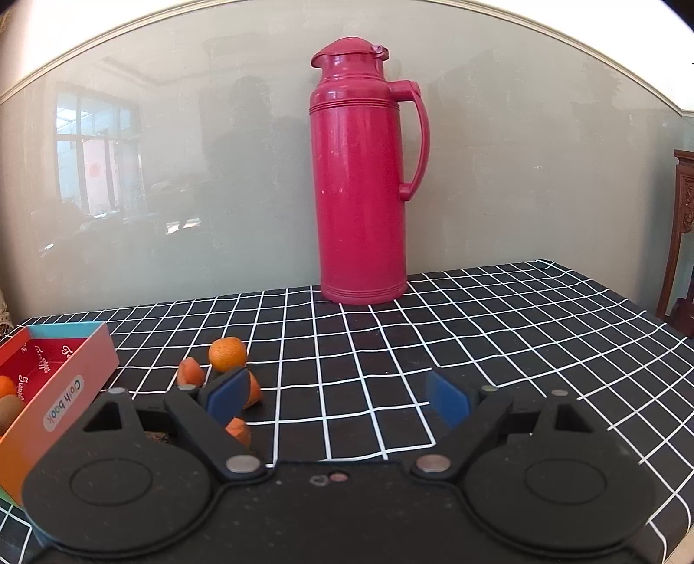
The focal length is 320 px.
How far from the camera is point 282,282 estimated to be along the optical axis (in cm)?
55.9

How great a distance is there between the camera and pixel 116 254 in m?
0.50

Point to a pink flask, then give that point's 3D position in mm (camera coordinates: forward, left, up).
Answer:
(359, 182), at (406, -26, 147)

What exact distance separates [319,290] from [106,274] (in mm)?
424

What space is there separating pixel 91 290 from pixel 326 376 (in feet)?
1.77

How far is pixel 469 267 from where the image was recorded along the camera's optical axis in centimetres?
56.9

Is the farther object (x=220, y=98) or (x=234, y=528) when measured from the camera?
(x=220, y=98)

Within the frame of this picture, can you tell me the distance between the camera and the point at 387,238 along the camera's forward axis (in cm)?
43.6

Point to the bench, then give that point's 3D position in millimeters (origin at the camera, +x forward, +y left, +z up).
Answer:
(498,347), at (324, -175, -58)

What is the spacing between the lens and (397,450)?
0.21 metres

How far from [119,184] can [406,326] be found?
0.54 metres

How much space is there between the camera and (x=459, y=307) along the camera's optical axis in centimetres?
42.3

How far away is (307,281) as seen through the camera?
0.56 metres

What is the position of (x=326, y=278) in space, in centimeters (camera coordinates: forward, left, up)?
(48.0, 2.1, 2.4)

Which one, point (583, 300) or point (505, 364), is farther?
point (583, 300)

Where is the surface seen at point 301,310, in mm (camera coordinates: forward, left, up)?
(448, 54, -21)

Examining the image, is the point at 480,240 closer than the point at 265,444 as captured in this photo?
No

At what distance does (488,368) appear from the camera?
0.957 feet

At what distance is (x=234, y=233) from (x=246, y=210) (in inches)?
1.74
